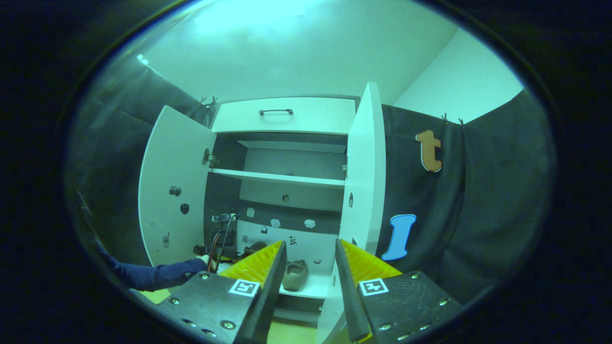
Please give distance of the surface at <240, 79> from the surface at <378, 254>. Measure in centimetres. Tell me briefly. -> ~210.8 centimeters
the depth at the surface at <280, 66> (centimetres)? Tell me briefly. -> Estimated at 140.5 centimeters.
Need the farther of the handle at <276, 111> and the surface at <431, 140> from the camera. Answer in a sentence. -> The surface at <431, 140> is deeper.
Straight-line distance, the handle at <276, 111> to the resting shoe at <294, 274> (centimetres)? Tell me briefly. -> 69.7 centimeters
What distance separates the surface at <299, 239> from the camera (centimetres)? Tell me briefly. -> Roughly 67.8 centimeters.
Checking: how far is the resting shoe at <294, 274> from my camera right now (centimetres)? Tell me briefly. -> Somewhere near 52.7 centimeters.
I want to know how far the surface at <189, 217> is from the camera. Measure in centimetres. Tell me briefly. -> Looks like 40.1 centimeters.
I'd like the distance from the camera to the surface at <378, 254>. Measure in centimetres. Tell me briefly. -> Close to 61.4 centimeters.
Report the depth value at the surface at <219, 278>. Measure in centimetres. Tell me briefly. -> Estimated at 6.2 centimeters.
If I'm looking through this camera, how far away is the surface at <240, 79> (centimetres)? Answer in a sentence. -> The depth is 140.5 centimeters.
